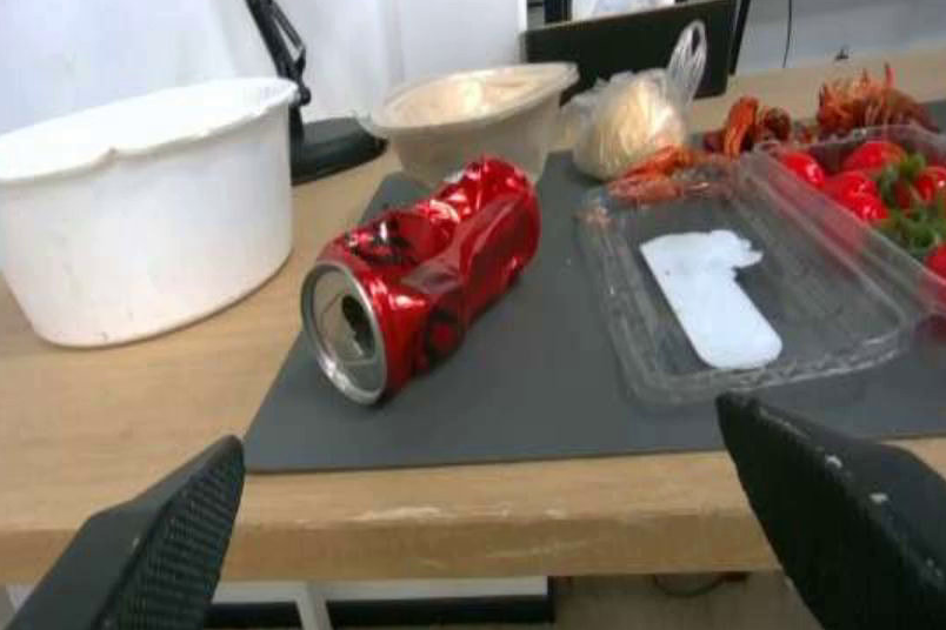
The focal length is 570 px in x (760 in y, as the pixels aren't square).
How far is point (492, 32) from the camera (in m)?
0.712
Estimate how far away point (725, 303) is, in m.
0.282
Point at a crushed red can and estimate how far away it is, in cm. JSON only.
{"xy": [395, 292], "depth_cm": 25.3}
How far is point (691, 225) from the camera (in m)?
0.352
